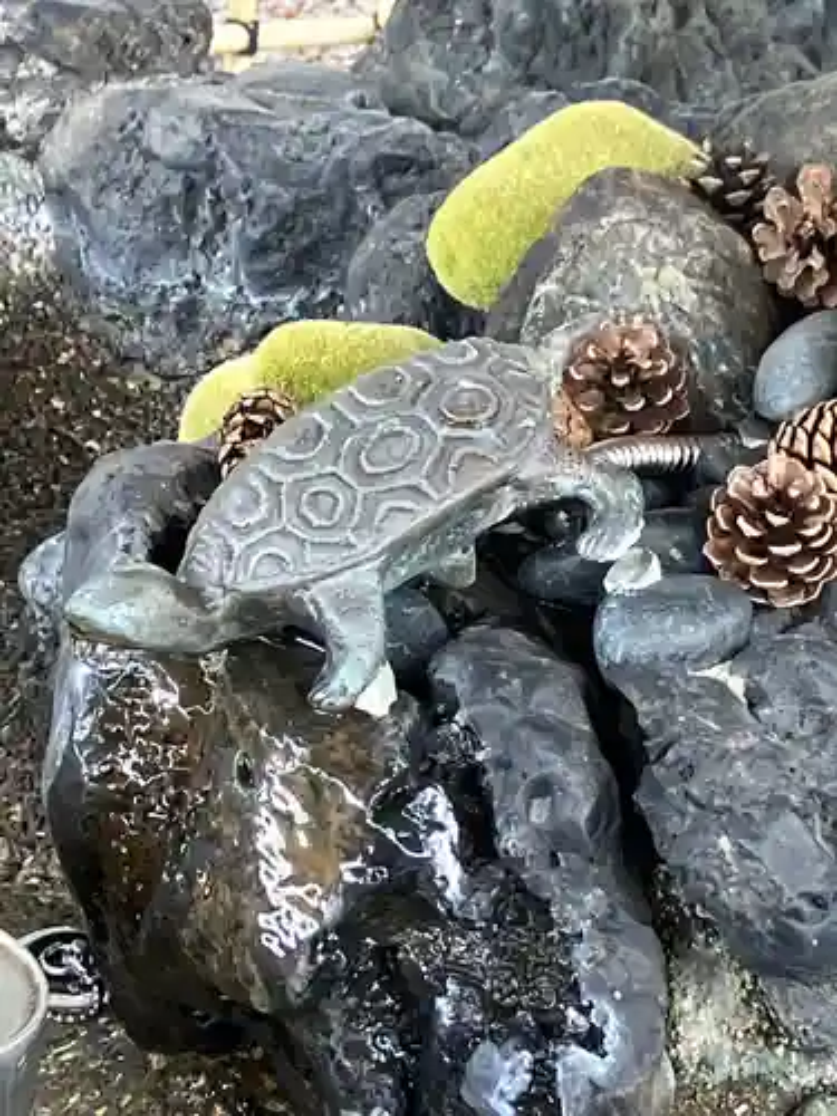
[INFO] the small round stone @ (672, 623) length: 0.2 ft
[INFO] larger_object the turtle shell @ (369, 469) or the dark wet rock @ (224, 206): the dark wet rock
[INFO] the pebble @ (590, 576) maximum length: 0.3 ft
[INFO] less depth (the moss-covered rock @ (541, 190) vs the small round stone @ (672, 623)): the small round stone
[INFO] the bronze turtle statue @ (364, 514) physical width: 0.4 ft
